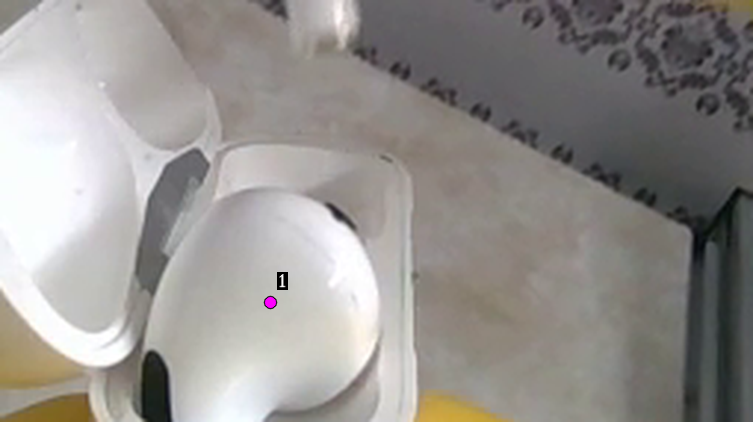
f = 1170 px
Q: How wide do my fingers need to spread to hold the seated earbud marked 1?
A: 1.5 centimeters
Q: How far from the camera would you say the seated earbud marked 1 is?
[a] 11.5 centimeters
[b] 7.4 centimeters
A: b
